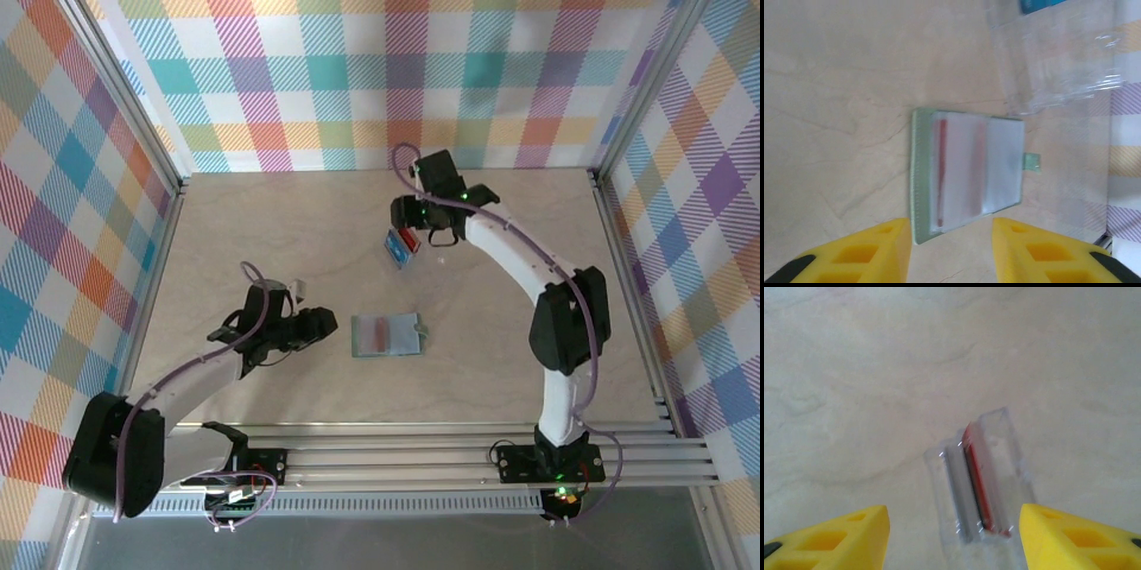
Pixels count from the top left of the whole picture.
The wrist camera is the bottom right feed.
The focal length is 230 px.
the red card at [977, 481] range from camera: 0.264 m
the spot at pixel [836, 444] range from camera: 0.332 m
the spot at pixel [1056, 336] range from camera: 0.289 m
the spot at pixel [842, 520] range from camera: 0.077 m
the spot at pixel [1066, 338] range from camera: 0.285 m
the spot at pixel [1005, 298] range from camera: 0.319 m
